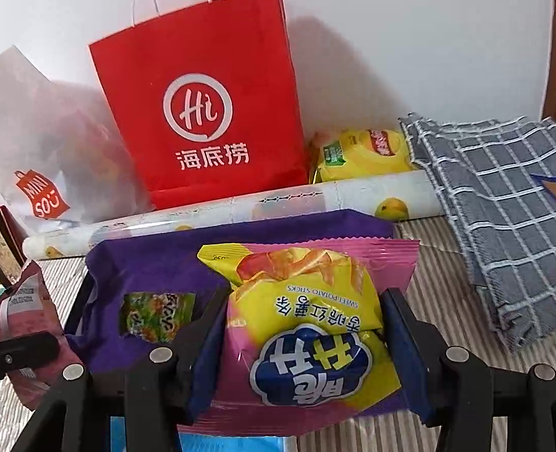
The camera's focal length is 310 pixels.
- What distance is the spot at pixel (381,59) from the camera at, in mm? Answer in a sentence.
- The spot at pixel (381,59) lies at roughly 388 mm from the camera.
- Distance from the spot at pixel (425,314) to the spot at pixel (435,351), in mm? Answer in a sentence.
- The actual distance between the spot at pixel (435,351) and the spot at pixel (425,314) is close to 219 mm.
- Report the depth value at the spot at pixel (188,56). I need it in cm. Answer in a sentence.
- The distance from the camera to the spot at pixel (188,56) is 28.8 cm.
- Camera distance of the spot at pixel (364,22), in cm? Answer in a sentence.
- Looking through the camera, the spot at pixel (364,22) is about 35.2 cm away.
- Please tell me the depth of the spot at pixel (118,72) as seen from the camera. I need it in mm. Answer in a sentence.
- In this image, the depth of the spot at pixel (118,72) is roughly 297 mm.
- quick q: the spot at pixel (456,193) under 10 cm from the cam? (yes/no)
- No.
